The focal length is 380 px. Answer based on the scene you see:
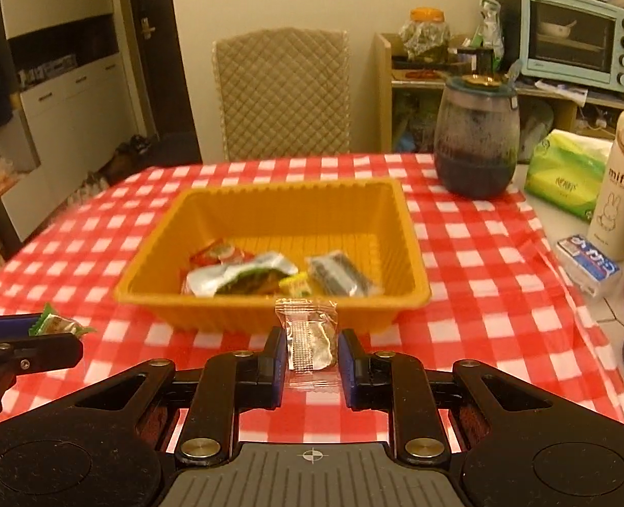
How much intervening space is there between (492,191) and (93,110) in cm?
283.9

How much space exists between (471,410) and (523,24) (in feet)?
3.954

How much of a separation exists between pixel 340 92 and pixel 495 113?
0.780 metres

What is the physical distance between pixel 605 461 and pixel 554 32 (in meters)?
1.285

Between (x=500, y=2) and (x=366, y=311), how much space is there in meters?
1.253

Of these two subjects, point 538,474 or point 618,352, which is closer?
point 538,474

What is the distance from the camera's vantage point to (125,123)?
281.0 cm

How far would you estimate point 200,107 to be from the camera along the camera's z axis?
1418 mm

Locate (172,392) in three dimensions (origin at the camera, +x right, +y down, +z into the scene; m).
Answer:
(-0.034, 0.034, 0.084)

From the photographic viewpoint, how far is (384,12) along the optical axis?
44.87 inches

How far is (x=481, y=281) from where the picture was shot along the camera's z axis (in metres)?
0.381

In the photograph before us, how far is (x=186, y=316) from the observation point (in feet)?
1.110

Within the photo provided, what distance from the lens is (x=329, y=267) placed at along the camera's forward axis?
0.390 meters

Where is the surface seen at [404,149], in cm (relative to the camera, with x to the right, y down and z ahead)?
(28.6, -32.0, 112.5)

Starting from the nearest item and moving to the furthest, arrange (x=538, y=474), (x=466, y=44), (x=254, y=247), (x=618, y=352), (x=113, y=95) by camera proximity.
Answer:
(x=538, y=474) → (x=618, y=352) → (x=254, y=247) → (x=466, y=44) → (x=113, y=95)

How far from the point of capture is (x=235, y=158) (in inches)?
49.26

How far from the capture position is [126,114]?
2807 mm

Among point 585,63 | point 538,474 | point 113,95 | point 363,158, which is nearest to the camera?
point 538,474

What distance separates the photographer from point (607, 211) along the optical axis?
36.6 centimetres

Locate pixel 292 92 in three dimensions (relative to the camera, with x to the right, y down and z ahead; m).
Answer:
(-0.063, -0.512, 1.137)

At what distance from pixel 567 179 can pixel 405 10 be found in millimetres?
998

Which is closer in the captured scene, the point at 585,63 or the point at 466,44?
the point at 585,63

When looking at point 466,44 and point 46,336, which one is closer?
point 46,336
